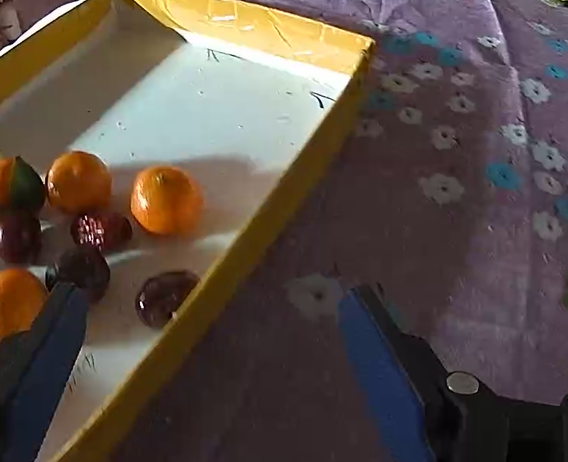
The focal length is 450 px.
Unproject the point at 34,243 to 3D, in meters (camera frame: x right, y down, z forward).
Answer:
(-0.120, 0.009, 0.195)

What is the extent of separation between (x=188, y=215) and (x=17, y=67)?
7.57 inches

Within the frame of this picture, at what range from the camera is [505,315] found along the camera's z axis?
19.5cm

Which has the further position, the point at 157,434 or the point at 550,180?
the point at 550,180

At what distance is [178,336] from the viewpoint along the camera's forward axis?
0.156 metres

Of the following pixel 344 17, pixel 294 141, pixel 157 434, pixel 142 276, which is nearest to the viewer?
pixel 157 434

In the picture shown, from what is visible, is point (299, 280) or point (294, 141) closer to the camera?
point (299, 280)

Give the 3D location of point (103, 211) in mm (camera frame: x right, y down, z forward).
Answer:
(-95, -9, 225)

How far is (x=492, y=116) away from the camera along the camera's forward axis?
272 millimetres

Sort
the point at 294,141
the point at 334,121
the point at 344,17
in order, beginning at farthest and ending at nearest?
the point at 344,17, the point at 294,141, the point at 334,121

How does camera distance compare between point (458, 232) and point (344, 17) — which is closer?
point (458, 232)

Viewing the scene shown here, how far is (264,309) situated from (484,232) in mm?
121

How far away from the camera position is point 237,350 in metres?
0.186

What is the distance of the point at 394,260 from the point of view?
213mm

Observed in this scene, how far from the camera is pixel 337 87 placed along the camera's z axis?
11.17 inches

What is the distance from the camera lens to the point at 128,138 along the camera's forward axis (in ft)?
0.842

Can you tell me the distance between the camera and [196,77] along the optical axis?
0.292m

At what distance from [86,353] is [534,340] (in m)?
0.205

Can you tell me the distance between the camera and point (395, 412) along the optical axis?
0.082 meters

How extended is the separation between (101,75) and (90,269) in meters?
0.180

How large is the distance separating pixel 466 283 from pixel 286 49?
0.191 meters

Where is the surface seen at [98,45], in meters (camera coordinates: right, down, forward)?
(-0.147, -0.148, 0.316)

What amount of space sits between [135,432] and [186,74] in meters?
0.232
